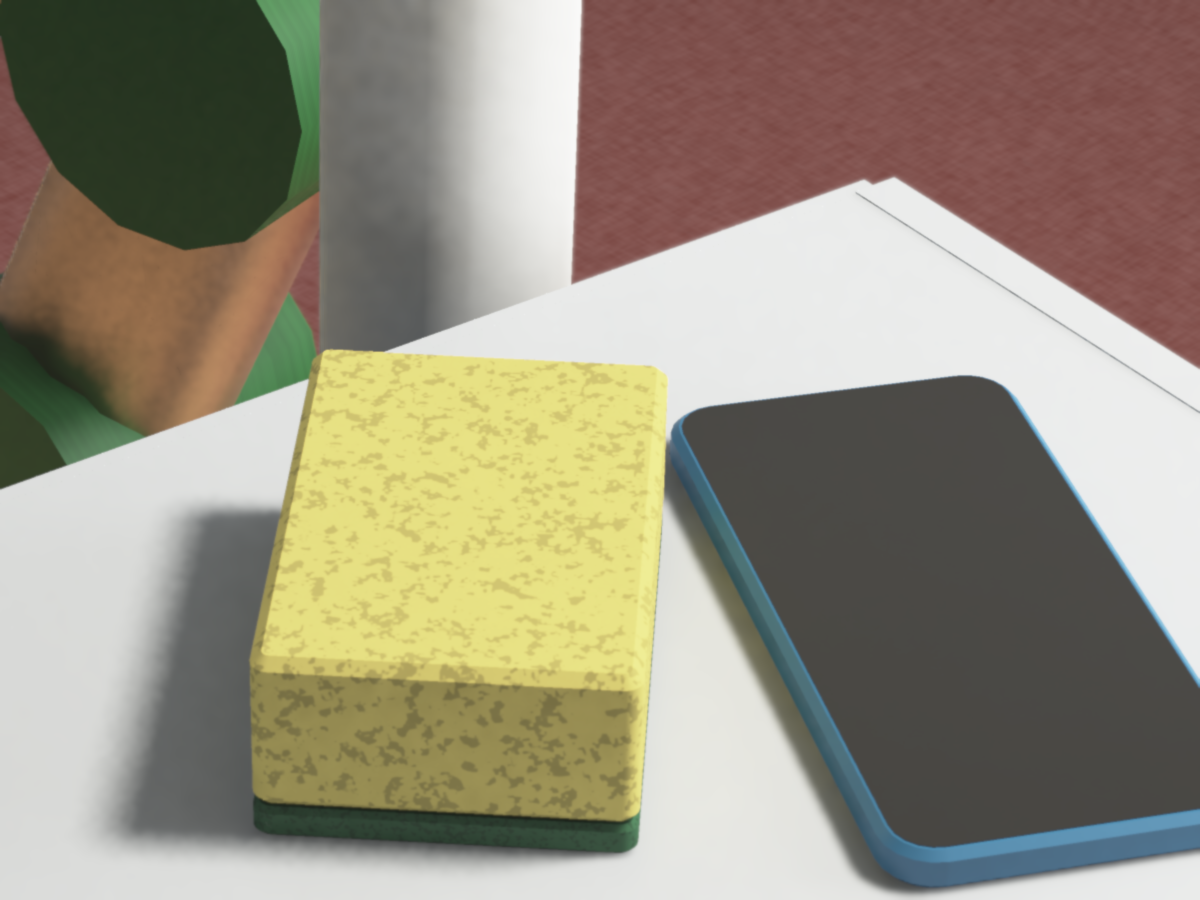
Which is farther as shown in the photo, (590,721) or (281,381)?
(281,381)

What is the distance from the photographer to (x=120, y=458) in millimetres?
819

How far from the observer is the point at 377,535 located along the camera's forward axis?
2.410 feet

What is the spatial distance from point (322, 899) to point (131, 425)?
49.4 cm

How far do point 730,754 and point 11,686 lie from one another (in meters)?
0.127

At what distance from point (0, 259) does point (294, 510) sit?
246.7 cm

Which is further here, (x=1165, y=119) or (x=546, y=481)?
(x=1165, y=119)

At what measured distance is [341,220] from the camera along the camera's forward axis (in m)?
0.896

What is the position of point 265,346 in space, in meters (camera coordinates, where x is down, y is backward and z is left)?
(-0.030, -1.233, 0.096)

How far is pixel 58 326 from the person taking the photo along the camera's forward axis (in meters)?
1.172

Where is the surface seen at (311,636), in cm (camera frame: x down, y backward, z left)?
(3.1, -70.9, 4.8)

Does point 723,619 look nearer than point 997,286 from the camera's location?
Yes

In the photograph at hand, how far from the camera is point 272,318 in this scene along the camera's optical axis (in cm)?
118.8

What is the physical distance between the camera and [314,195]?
3.736 ft

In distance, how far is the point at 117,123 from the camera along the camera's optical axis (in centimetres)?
110.0

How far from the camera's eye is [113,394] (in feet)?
3.867

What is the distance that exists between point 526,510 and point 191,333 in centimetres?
43.4
